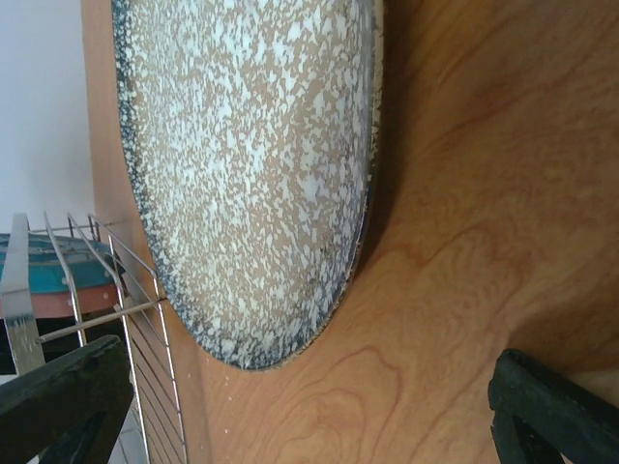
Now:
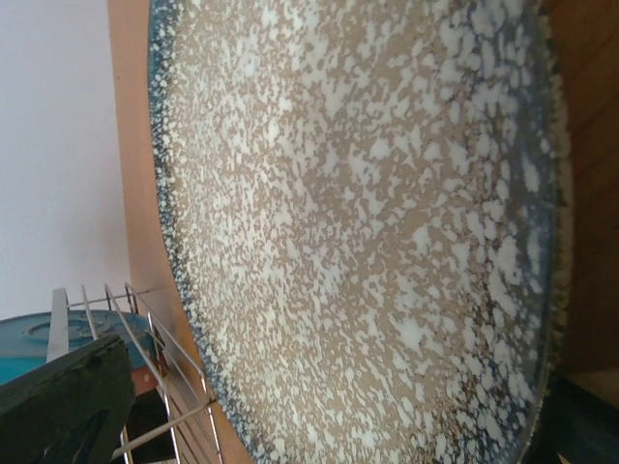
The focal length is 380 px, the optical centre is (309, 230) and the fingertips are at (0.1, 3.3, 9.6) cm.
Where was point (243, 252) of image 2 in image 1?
[193, 153]
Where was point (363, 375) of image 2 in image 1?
[278, 237]
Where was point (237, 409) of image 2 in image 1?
[183, 301]
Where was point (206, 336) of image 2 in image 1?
[160, 242]
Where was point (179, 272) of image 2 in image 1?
[137, 184]
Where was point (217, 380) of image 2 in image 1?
[167, 279]
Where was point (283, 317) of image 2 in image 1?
[223, 205]
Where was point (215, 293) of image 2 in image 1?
[169, 201]
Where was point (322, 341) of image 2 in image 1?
[250, 217]
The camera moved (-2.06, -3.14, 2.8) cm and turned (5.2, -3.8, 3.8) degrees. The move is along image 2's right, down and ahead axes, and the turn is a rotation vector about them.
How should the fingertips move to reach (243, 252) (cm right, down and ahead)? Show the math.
Same point in image 1: (193, 153)
Lens distortion: small
Corrected for the turn = (193, 153) rotated by (-5.2, 3.8, -3.8) degrees = (218, 196)
Shift in y = 196 - 252 = -56 px
Pixels from centre = 196 - 230 = -34 px
Depth = (focal length * move down - pixels from centre * move ahead) / shift = (380 * (-3.14) - (-34) * 2.8) / (-56) = (-1193.2 - (-95.2)) / (-56) = -1098 / (-56) = 19.6 cm
Right of the camera = (x - centre x) * depth / focal length = (243 - 309) * 19.6 / 380 = -3.4 cm
Down from the camera = (y - centre y) * depth / focal length = (252 - 230) * 19.6 / 380 = 1.1 cm
Offset = (right, down, depth) - fingertips = (-3.4, 1.1, 19.6) - (0.1, 3.3, 9.6) = (-3.5, -2.2, 10.0) cm
Would closing now pinch that exact spot? no
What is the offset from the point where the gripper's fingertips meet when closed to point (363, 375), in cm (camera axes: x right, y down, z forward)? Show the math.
Same point in image 1: (278, 237)
Lens distortion: small
Corrected for the turn = (278, 237) rotated by (-5.2, 3.8, -3.8) degrees = (305, 273)
Shift in y = 273 - 375 = -102 px
Pixels from centre = 273 - 230 = 43 px
Depth = (focal length * move down - pixels from centre * move ahead) / shift = (380 * (-3.14) - 43 * 2.8) / (-102) = (-1193.2 - 120.4) / (-102) = -1313.6 / (-102) = 12.9 cm
Right of the camera = (x - centre x) * depth / focal length = (363 - 309) * 12.9 / 380 = 1.8 cm
Down from the camera = (y - centre y) * depth / focal length = (375 - 230) * 12.9 / 380 = 4.9 cm
Offset = (right, down, depth) - fingertips = (1.8, 4.9, 12.9) - (0.1, 3.3, 9.6) = (1.7, 1.6, 3.3) cm
Would closing now pinch that exact spot? no
